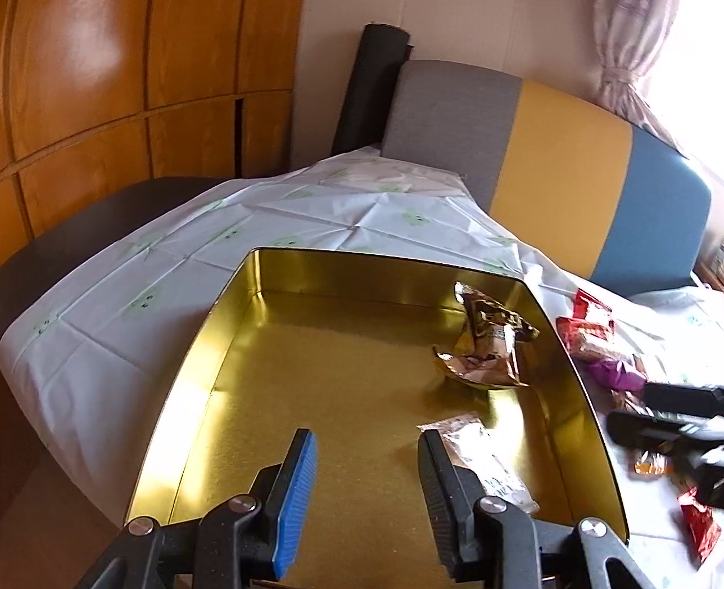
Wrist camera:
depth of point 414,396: 26 centimetres.
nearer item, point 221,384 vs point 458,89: Point 221,384.
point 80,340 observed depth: 27 centimetres.
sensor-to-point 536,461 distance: 21 centimetres.
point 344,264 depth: 33 centimetres.
